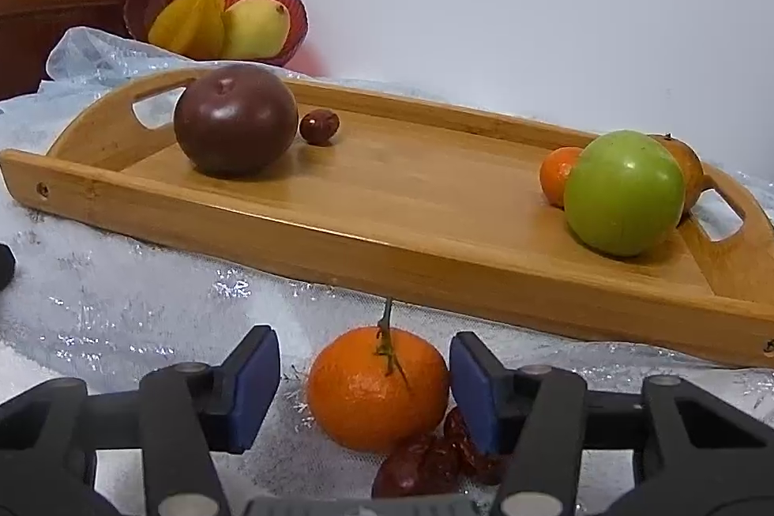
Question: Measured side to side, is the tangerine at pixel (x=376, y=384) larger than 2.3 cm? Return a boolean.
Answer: True

